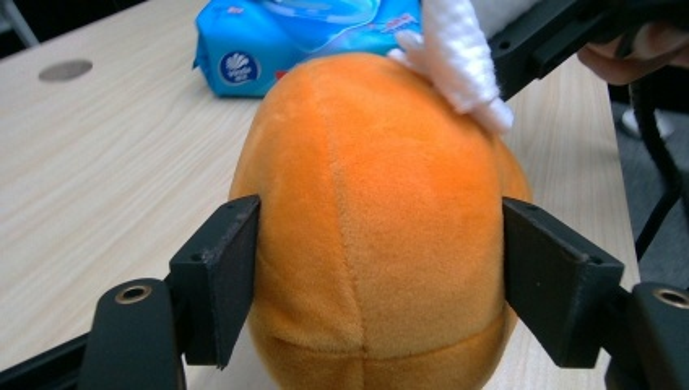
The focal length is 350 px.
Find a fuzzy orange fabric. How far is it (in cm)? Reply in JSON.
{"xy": [379, 174], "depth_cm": 7.6}
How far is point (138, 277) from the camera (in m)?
0.196
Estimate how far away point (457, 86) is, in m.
0.098
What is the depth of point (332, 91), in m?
0.088
